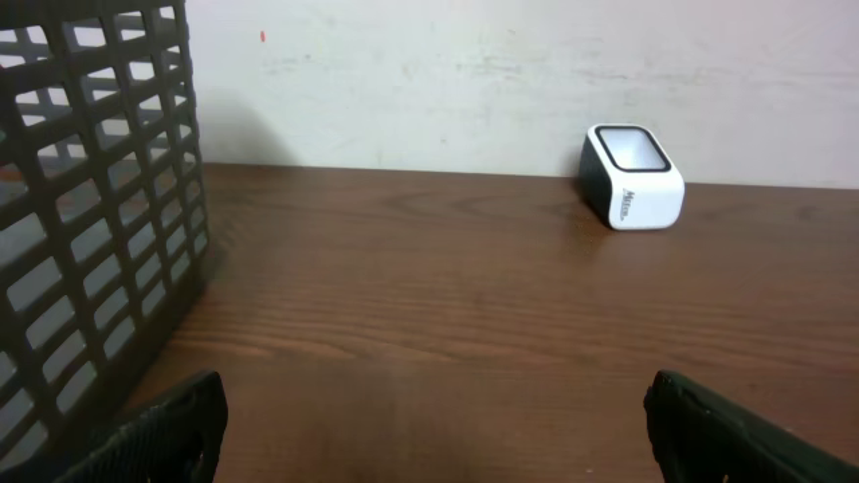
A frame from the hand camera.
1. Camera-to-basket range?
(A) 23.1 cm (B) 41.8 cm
A
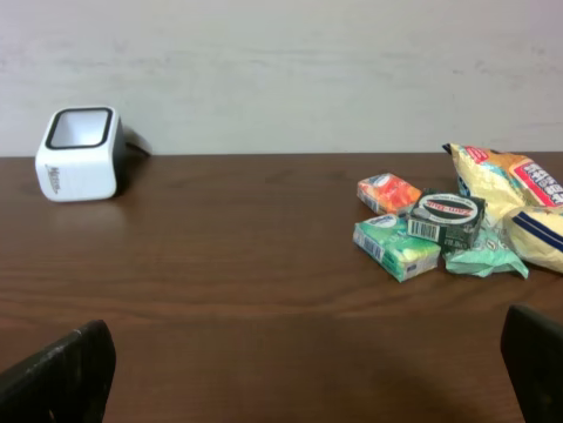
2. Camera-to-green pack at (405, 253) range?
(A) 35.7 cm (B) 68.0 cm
A
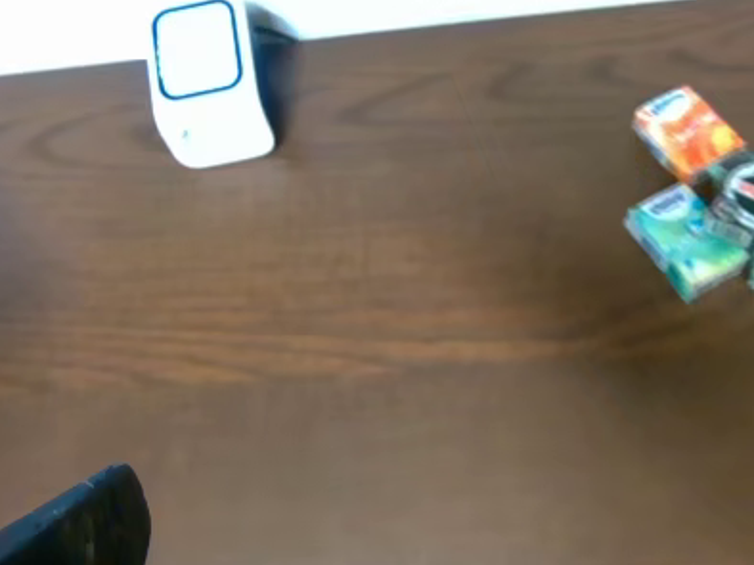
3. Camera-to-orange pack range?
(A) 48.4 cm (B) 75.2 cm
A
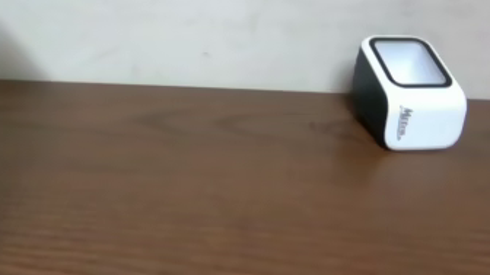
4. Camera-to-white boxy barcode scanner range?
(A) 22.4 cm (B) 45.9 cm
B
